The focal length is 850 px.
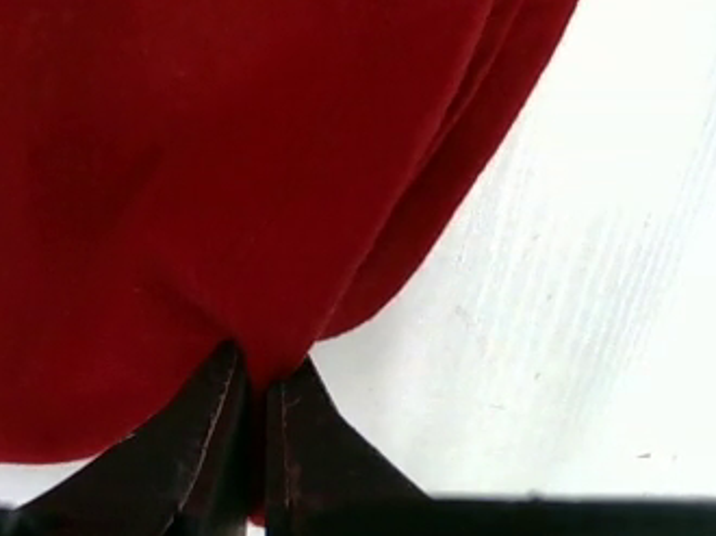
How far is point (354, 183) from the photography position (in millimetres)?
151

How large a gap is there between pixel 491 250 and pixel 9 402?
106 mm

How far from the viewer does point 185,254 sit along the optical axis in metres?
0.149

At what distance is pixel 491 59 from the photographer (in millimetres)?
160

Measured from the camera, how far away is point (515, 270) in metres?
0.193

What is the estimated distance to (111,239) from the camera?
0.153 metres

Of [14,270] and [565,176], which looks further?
[565,176]

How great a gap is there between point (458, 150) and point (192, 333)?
0.203 feet

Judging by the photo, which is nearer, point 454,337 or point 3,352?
point 3,352

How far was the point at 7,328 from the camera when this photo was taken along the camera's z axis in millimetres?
156

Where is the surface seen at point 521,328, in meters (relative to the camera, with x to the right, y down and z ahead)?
(0.038, 0.014, 0.200)

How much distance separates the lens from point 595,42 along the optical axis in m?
0.178

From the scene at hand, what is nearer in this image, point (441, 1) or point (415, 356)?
point (441, 1)

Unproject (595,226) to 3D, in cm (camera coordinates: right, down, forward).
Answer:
(5.3, -0.9, 19.5)

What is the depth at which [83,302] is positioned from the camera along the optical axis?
0.157m

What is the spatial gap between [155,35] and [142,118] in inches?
0.57

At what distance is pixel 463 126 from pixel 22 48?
81mm

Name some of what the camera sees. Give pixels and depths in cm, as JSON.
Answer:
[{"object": "cloth", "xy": [44, 59], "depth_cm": 14.0}]
